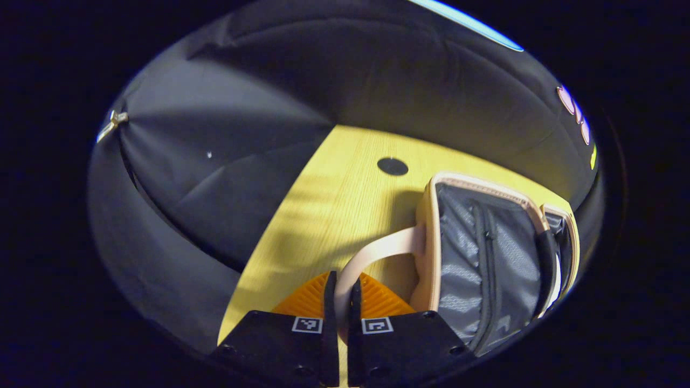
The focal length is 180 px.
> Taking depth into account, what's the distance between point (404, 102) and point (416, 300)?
~327 millimetres
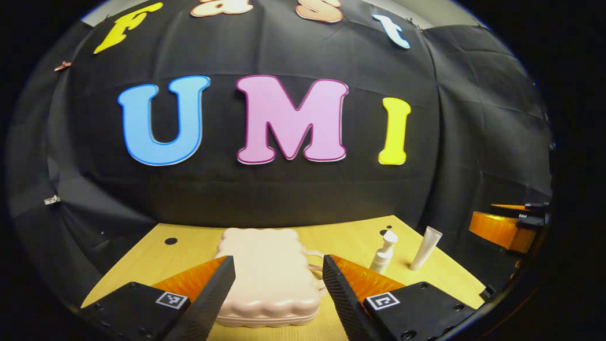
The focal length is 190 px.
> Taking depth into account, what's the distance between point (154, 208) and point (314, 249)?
~615 millimetres
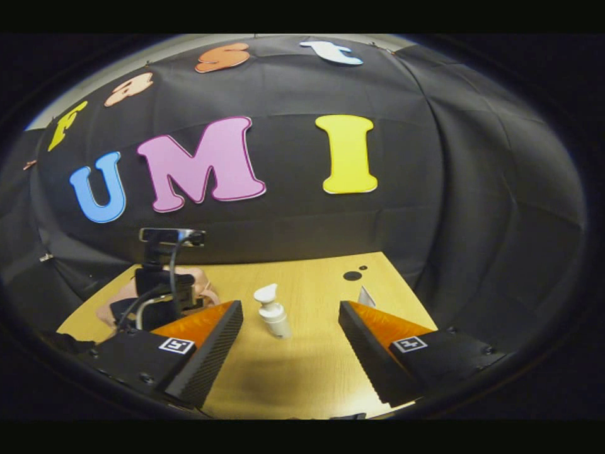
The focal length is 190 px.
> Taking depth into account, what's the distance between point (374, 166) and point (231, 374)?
~655 millimetres
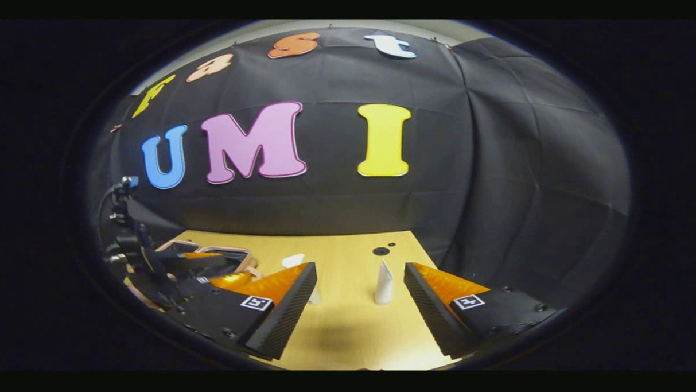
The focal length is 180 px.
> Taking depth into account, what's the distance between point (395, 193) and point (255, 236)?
~596 millimetres
